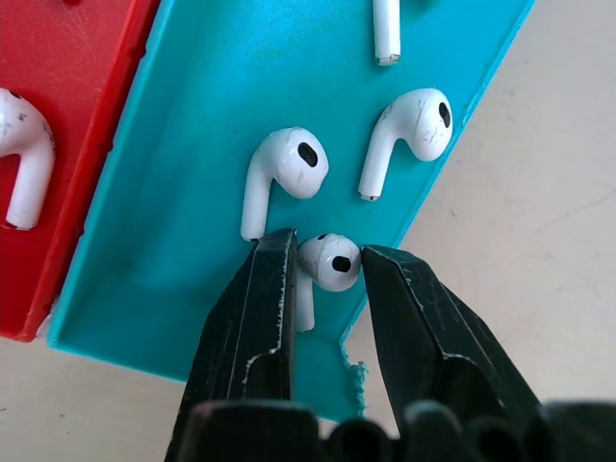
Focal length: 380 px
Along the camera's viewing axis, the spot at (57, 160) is 3.4in out.
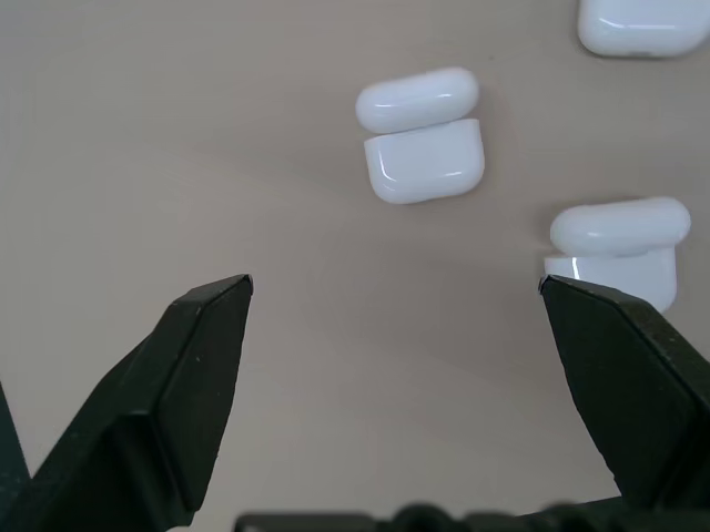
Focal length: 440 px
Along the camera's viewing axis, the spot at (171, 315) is 2.9in out.
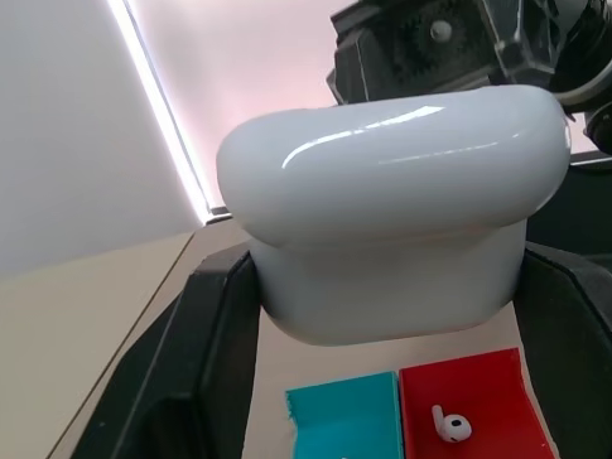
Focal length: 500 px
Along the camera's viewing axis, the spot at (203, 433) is 2.5in out.
